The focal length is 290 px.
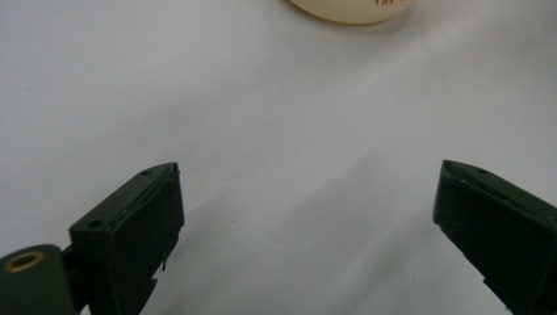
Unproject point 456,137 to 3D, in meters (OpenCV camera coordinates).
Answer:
(0.090, -0.010, 0.143)

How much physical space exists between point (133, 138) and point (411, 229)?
0.129 metres

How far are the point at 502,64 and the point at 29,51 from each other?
0.881 ft

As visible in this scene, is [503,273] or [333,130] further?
[333,130]

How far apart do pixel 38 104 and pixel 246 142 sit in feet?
0.332

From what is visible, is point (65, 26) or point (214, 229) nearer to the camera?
point (214, 229)

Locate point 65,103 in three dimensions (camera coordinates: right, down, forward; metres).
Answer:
(-0.103, -0.026, 0.137)

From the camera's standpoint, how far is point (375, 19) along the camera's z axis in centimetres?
16.9

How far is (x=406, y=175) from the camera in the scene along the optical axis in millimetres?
131

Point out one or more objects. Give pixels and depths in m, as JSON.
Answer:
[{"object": "bare white bench", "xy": [263, 118], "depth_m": 0.140}]

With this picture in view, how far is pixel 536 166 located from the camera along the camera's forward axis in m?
0.138

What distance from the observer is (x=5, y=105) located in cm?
13.3

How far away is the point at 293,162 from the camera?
0.427ft

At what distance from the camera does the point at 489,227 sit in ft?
0.226

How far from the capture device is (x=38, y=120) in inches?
5.17

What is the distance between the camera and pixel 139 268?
0.067 meters

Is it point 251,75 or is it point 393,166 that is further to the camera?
point 251,75

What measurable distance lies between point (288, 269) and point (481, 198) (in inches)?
2.70
